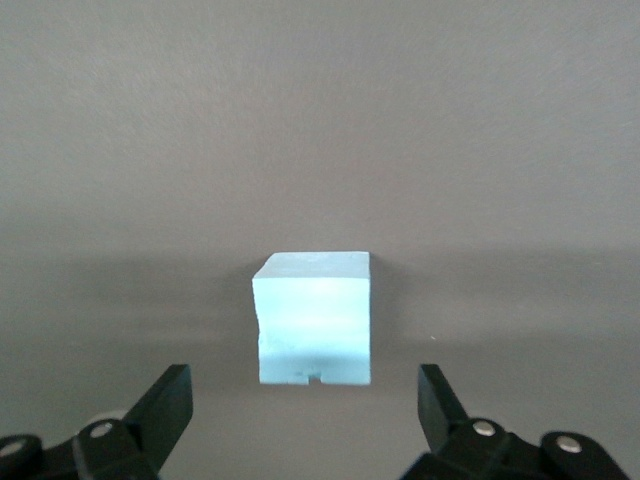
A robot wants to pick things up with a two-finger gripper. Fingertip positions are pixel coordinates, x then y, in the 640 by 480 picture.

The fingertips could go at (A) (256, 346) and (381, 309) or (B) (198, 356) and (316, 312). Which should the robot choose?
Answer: A

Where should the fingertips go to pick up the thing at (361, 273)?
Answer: [[250, 311], [385, 309]]

